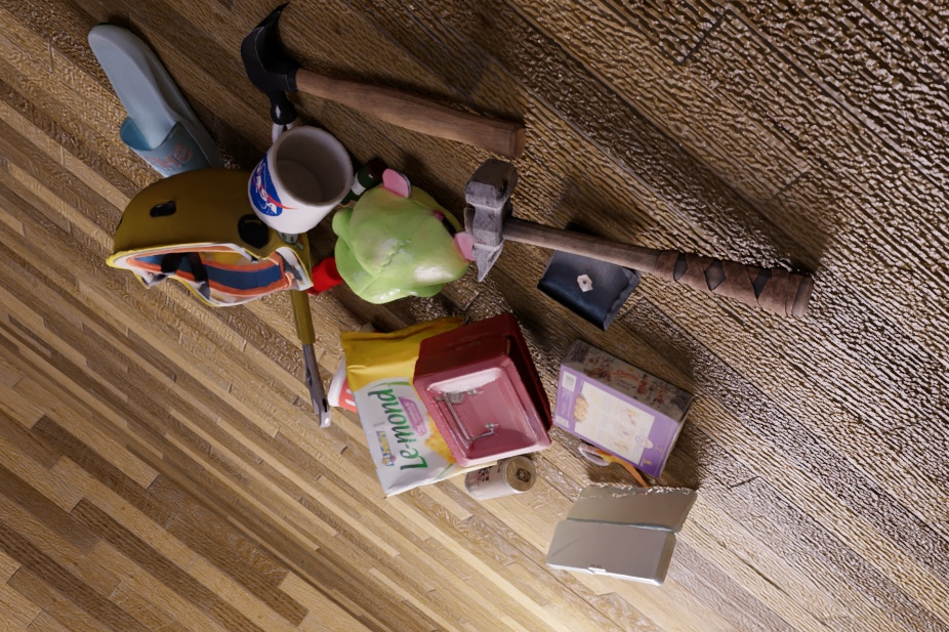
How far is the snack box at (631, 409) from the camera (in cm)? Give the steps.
Endpoints: (557, 380), (677, 438)
Physical span: about 15.4 cm
Span in the image = sqrt((677 - 557)^2 + (438 - 380)^2) = 133 px
Focal length: about 940 px
Distance = focal length * physical span / span in the image = 940 * 15.4 / 133 = 108.8 cm
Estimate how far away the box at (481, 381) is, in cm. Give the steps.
Endpoints: (452, 328), (505, 459)
Physical span: about 16.5 cm
Span in the image = sqrt((505 - 452)^2 + (459 - 328)^2) = 141 px
Distance = focal length * physical span / span in the image = 940 * 16.5 / 141 = 110.0 cm
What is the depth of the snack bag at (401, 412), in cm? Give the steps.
Endpoints: (366, 329), (389, 496)
Physical span: about 21.4 cm
Span in the image = sqrt((389 - 366)^2 + (496 - 329)^2) = 169 px
Distance = focal length * physical span / span in the image = 940 * 21.4 / 169 = 119.0 cm
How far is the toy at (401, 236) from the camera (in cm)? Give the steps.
Endpoints: (359, 196), (440, 292)
Physical span: about 13.7 cm
Span in the image = sqrt((440 - 359)^2 + (292 - 196)^2) = 126 px
Distance = focal length * physical span / span in the image = 940 * 13.7 / 126 = 102.2 cm
